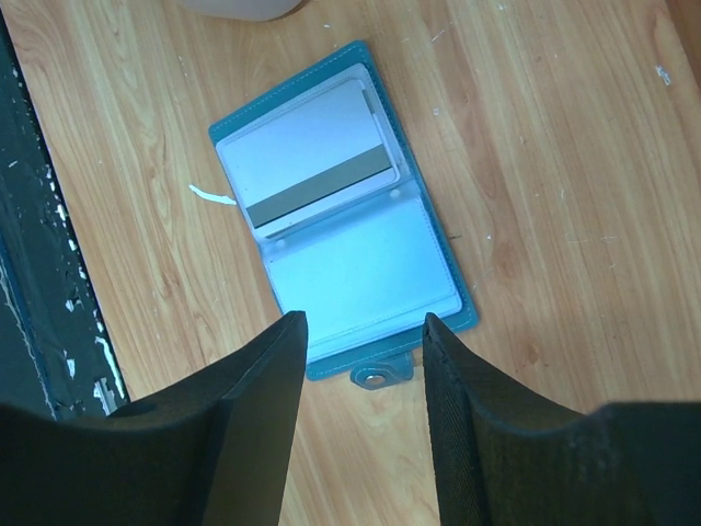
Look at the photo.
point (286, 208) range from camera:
26 cm.
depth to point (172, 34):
28 cm.
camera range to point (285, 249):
26 cm.
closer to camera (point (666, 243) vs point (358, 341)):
Point (666, 243).
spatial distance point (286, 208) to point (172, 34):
13 cm.
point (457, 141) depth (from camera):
24 cm.
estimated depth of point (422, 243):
24 cm.
